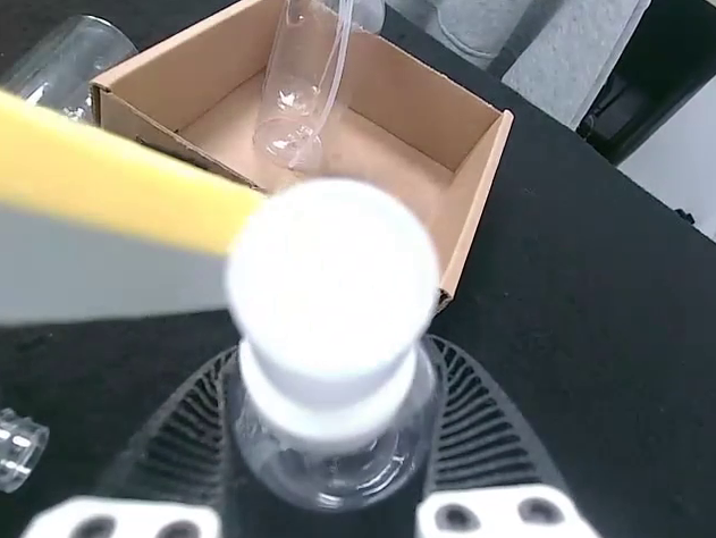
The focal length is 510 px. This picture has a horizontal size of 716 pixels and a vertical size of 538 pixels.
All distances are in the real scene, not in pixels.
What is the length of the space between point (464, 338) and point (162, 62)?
179mm

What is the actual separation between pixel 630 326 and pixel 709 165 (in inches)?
23.19

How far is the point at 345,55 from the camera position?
237 millimetres

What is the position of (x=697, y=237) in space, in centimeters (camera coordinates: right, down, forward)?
(24.5, -2.3, 37.6)

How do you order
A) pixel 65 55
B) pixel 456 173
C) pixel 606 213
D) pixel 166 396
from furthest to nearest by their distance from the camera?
pixel 606 213 > pixel 456 173 > pixel 65 55 > pixel 166 396

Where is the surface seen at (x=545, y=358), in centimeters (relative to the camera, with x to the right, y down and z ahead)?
(9.3, 4.4, 25.9)

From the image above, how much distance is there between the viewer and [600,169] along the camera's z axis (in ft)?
1.239

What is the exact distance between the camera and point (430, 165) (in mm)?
303

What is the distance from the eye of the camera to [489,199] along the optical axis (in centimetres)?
31.1

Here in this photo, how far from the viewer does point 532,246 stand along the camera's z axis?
30.2 cm

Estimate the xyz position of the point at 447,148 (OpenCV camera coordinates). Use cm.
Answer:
(5.2, -7.0, 29.7)

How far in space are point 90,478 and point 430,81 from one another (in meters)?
0.229

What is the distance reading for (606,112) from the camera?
0.808 m

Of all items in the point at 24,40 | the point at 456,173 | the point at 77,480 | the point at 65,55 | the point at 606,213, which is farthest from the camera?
the point at 606,213

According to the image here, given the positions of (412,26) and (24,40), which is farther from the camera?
(412,26)

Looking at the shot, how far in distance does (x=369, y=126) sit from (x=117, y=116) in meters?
0.148

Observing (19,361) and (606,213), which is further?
(606,213)

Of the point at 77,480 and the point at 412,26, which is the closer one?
the point at 77,480

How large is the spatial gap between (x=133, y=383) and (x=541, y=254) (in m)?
0.227

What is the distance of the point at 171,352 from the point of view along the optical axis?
0.191 metres

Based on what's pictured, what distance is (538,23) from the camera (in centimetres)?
41.4

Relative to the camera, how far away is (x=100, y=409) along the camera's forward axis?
17.2 centimetres

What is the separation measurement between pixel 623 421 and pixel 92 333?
242 mm
